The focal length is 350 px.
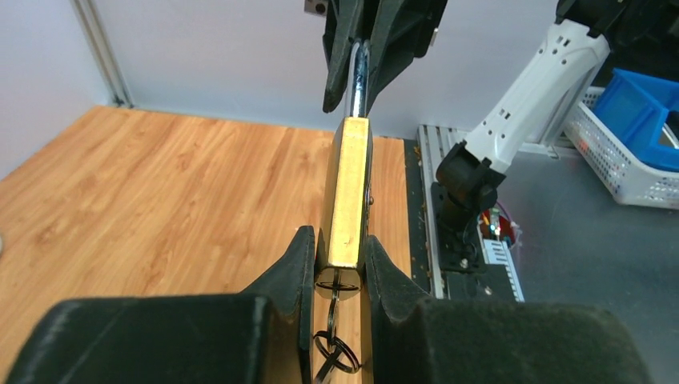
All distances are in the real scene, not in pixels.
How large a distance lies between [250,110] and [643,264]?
0.83m

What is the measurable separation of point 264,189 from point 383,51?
50.2cm

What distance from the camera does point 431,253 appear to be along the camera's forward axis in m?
0.55

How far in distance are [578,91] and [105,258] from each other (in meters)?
0.93

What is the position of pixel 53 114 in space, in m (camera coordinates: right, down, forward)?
(-0.576, -0.159, 0.673)

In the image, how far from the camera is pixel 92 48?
0.74 meters

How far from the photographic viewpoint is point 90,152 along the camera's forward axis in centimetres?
65.7

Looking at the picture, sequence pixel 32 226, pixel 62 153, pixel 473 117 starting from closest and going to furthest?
pixel 32 226 → pixel 62 153 → pixel 473 117

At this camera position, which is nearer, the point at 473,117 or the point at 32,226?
the point at 32,226

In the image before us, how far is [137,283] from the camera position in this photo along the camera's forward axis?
0.47 metres

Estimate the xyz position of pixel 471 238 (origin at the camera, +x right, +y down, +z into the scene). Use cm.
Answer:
(20.3, 7.0, 55.8)

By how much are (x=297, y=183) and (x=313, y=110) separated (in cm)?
25.7

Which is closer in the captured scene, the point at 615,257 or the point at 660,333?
the point at 660,333

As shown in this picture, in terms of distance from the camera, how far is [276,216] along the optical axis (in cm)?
57.9

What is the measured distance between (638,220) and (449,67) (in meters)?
0.46

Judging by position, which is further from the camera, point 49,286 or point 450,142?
point 450,142

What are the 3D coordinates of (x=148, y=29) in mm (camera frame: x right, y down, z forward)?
(-417, -352, 724)

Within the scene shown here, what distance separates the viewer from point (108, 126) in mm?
725

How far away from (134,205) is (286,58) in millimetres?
419

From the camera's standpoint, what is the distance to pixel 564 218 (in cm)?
62.5

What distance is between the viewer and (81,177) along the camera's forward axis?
1.991ft

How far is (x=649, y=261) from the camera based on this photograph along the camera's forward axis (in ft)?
1.86

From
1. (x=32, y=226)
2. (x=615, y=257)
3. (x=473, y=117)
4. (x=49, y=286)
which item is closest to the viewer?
(x=49, y=286)
